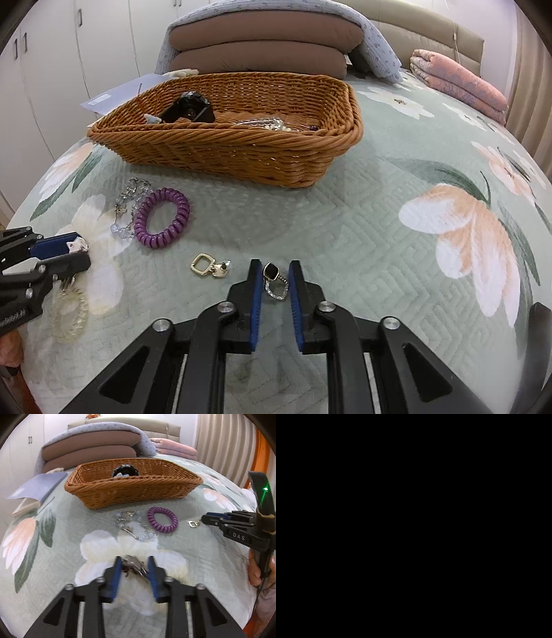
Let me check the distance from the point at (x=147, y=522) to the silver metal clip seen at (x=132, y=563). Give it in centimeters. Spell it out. eight centimetres
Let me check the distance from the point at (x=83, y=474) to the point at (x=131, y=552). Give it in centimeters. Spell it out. twenty-four centimetres
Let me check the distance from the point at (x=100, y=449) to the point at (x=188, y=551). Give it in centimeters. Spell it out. sixty-seven centimetres
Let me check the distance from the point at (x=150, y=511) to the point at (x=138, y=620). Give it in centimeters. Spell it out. sixteen centimetres
